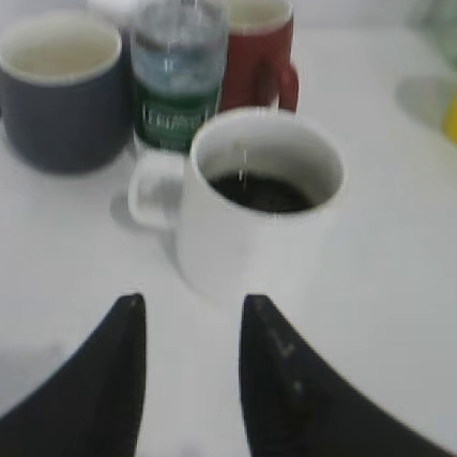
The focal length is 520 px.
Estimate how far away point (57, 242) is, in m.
0.332
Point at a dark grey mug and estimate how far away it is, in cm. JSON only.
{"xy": [63, 105], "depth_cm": 32.2}
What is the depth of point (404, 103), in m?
0.448
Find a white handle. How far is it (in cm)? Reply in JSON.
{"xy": [157, 171], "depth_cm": 28.6}
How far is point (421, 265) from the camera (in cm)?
33.4
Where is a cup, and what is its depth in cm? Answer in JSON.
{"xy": [239, 247], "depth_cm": 26.4}
